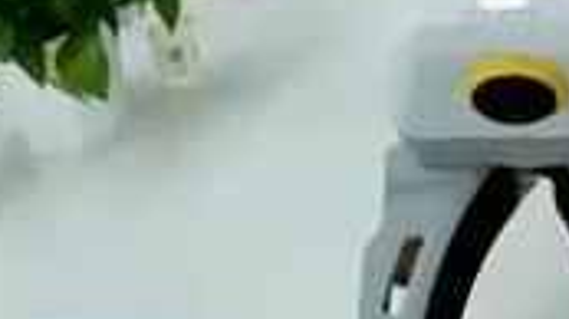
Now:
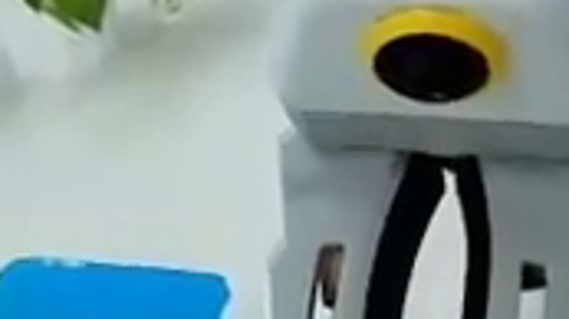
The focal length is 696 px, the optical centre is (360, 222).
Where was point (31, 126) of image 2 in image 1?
[46, 198]
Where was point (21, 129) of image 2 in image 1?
[36, 202]
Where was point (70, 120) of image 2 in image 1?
[84, 189]
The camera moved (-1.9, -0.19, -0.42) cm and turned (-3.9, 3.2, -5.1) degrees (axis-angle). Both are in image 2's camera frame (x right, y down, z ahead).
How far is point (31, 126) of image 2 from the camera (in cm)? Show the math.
In image 1: (46, 198)
Lens distortion: too large to triangulate
Depth by eye ~ 60.3 cm
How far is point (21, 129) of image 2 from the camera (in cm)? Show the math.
In image 1: (36, 202)
Lens distortion: too large to triangulate
Depth by eye ~ 60.0 cm
